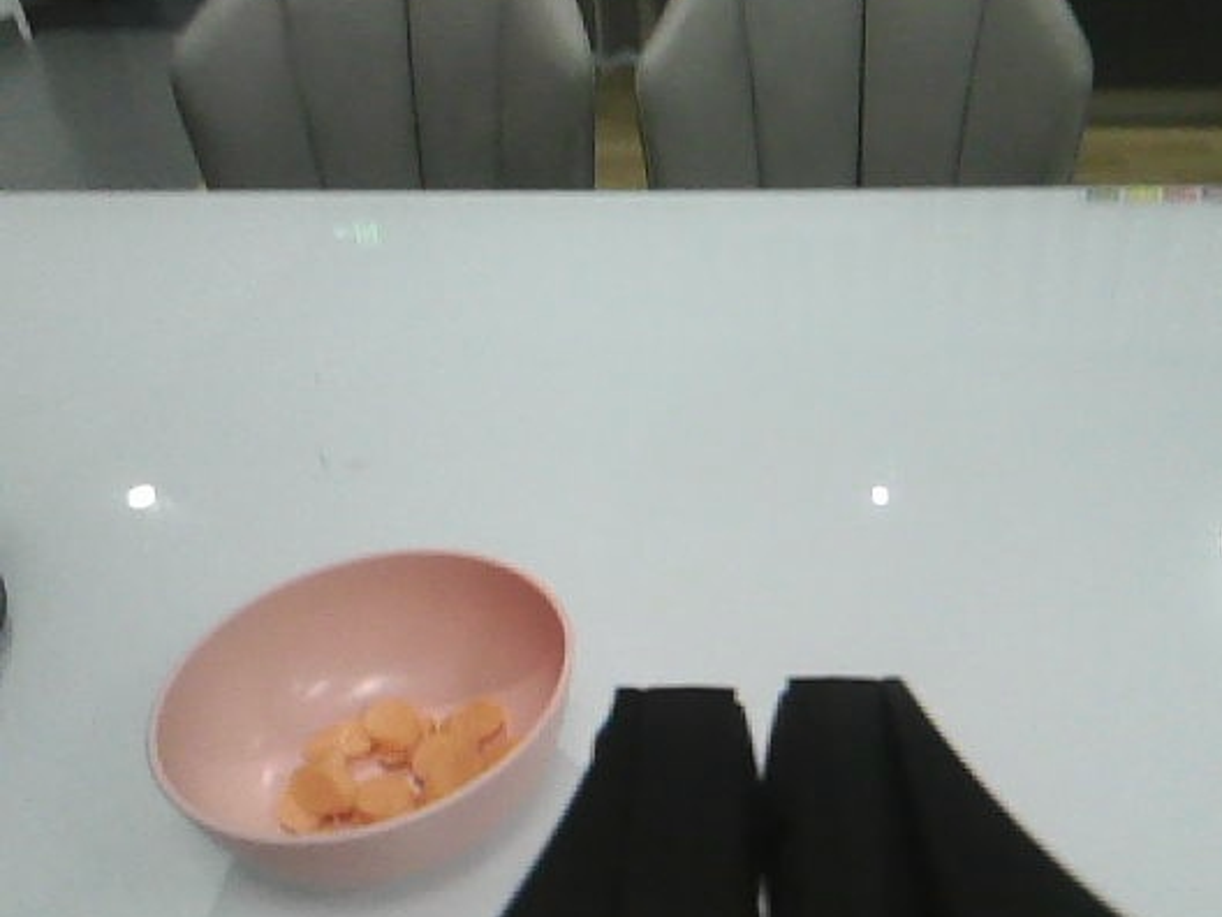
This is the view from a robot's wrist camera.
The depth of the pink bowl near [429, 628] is 430 millimetres.
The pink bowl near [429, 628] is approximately 131 millimetres in width.
